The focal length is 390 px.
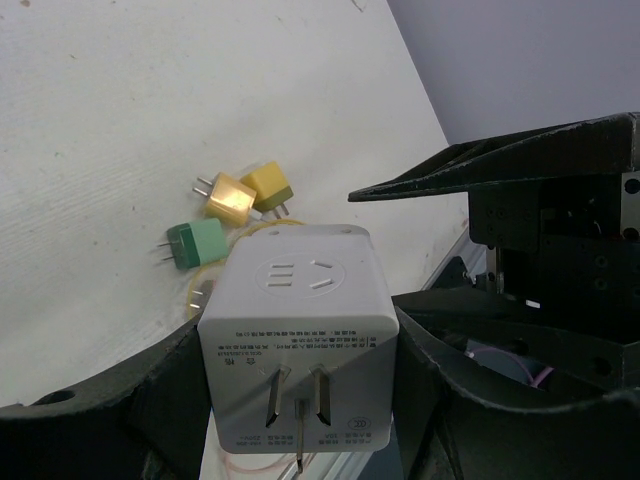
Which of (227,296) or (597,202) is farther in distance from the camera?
(597,202)

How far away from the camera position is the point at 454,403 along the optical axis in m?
0.068

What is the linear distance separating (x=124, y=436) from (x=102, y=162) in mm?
325

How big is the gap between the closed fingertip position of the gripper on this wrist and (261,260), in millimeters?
25

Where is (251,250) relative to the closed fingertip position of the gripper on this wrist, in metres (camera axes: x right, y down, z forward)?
(-0.021, -0.022, 0.002)

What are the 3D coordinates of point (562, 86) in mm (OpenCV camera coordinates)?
(385, -256, 629)

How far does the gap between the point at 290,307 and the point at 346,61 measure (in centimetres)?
53.8

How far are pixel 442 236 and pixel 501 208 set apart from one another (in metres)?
0.475

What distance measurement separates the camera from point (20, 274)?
11.39 inches

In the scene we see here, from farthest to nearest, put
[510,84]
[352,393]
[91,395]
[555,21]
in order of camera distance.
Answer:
1. [510,84]
2. [555,21]
3. [352,393]
4. [91,395]

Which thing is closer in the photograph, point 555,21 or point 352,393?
point 352,393

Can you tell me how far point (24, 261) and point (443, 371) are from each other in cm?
32.9

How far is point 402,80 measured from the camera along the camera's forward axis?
657 mm

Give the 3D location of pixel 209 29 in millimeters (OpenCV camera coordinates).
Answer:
(-128, -234, 424)

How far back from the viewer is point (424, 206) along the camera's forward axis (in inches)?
25.63

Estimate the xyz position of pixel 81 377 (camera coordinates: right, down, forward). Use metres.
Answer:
(-0.194, 0.106, 0.306)

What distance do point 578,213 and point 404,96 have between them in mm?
527

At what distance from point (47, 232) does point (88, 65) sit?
15.2 centimetres

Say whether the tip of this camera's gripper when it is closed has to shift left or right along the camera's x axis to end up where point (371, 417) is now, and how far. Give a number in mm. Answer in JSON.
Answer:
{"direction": "right", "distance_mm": 23}

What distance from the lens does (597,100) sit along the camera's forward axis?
2.006ft

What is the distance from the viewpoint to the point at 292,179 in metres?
0.473

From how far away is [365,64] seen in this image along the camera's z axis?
59.7 cm

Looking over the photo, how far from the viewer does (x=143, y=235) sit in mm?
351

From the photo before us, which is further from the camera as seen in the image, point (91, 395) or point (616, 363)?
point (616, 363)

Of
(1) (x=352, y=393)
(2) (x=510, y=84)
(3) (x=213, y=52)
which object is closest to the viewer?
(1) (x=352, y=393)

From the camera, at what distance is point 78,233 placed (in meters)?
0.317

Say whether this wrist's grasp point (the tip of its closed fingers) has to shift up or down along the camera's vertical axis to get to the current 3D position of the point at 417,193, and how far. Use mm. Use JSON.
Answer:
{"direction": "up", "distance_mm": 48}
